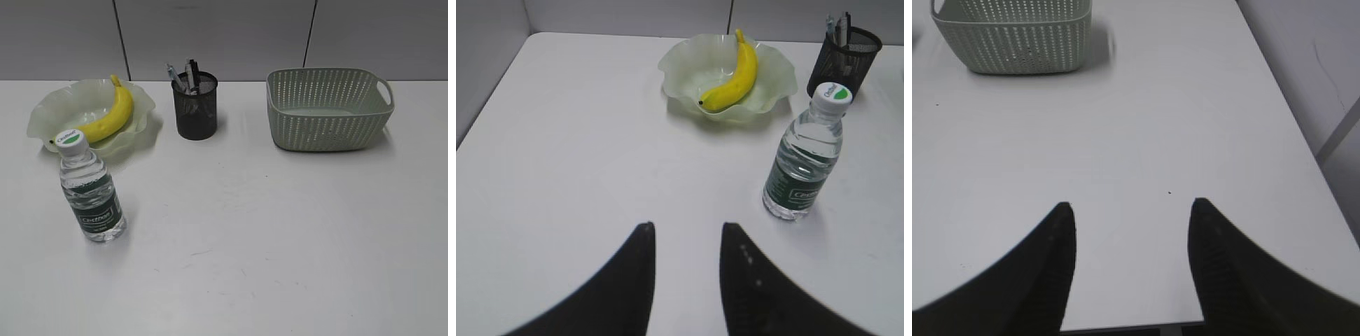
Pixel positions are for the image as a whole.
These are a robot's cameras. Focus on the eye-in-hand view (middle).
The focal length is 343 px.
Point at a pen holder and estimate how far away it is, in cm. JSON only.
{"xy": [849, 59], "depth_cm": 51.1}
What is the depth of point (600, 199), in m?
0.429
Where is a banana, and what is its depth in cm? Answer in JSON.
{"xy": [735, 70], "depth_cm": 58.0}
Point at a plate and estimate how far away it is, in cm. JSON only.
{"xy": [687, 70], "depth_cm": 59.4}
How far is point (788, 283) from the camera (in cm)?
8.1
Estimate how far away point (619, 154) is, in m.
0.481
